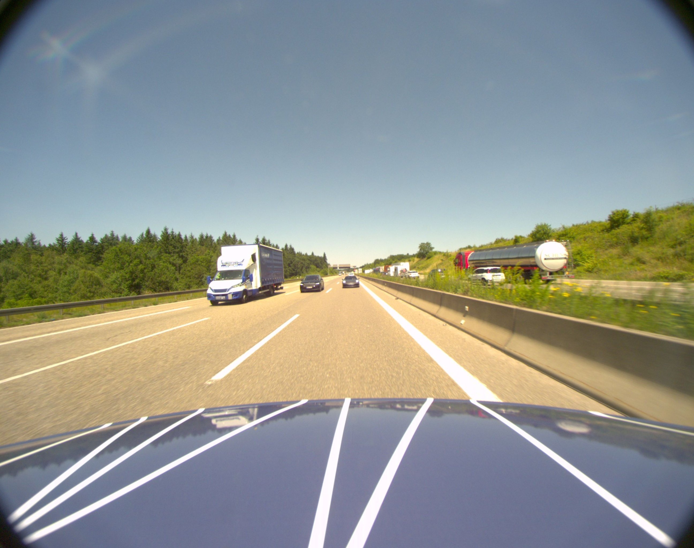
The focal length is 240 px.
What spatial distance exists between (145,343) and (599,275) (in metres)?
36.0

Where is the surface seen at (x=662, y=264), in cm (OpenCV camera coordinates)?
(2691, -104, 2085)

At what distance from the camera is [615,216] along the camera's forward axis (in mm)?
29697

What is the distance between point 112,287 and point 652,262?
87.5 m

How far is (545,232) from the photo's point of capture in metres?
40.7

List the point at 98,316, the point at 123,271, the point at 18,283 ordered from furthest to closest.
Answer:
the point at 123,271 → the point at 18,283 → the point at 98,316

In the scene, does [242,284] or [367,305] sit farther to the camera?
[242,284]

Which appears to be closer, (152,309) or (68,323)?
(68,323)

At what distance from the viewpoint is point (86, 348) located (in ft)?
20.7

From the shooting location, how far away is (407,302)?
11.9 m

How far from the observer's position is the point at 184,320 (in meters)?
10.1

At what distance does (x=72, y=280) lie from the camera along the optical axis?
5580cm

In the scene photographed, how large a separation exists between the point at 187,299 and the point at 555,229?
5539 centimetres

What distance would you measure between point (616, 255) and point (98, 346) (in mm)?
40495

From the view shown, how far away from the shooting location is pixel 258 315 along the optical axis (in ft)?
34.5

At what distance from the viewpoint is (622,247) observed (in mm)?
24895

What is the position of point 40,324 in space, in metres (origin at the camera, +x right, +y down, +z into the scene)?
(-14.67, 2.30, 11.61)

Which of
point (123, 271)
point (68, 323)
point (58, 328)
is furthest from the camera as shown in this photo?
point (123, 271)

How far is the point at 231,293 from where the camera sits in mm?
13977

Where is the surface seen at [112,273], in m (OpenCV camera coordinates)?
(-55.19, -0.65, 56.91)

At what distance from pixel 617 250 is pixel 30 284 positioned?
300ft

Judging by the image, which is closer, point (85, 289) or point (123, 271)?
point (85, 289)

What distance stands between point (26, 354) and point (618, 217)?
156ft
